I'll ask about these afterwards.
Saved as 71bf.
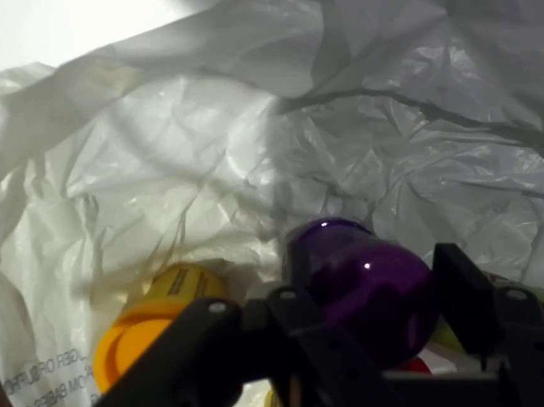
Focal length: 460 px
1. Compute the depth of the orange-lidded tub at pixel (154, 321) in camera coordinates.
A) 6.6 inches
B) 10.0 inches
A) 6.6 inches
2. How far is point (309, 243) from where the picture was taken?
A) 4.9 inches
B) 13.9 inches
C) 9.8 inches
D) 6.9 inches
D) 6.9 inches
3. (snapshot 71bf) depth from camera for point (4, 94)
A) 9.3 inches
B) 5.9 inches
B) 5.9 inches
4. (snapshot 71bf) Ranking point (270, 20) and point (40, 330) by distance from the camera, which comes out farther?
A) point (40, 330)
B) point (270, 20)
A) point (40, 330)
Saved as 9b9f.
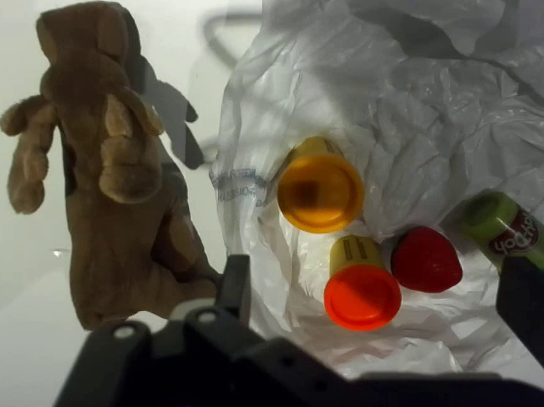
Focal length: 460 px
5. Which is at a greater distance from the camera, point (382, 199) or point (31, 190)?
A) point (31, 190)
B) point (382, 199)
B) point (382, 199)
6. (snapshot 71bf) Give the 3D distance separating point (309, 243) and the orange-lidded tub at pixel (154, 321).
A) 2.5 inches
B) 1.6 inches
A) 2.5 inches
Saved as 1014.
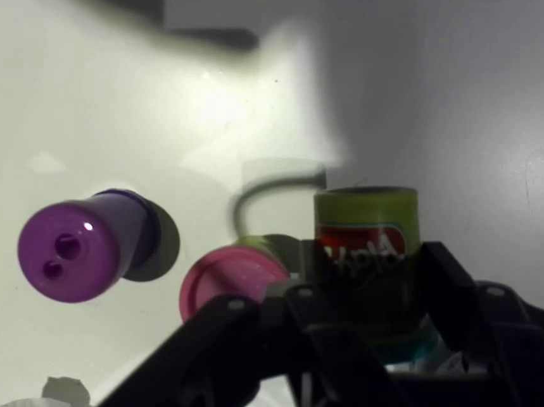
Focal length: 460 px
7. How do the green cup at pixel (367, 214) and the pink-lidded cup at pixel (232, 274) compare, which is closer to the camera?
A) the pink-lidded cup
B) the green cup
B) the green cup
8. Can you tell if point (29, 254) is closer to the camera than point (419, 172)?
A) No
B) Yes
B) Yes
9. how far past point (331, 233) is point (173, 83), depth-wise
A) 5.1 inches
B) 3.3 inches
B) 3.3 inches
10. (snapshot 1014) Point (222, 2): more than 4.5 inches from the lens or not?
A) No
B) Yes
B) Yes
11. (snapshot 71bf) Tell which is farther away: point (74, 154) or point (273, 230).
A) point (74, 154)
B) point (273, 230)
B) point (273, 230)
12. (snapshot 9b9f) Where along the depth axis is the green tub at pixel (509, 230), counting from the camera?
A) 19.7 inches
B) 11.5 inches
B) 11.5 inches
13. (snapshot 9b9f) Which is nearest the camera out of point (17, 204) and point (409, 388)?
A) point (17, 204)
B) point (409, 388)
B) point (409, 388)
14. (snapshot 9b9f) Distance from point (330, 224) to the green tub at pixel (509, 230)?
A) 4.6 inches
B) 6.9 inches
A) 4.6 inches
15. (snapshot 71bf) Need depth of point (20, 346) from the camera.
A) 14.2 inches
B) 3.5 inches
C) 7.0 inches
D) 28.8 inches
C) 7.0 inches
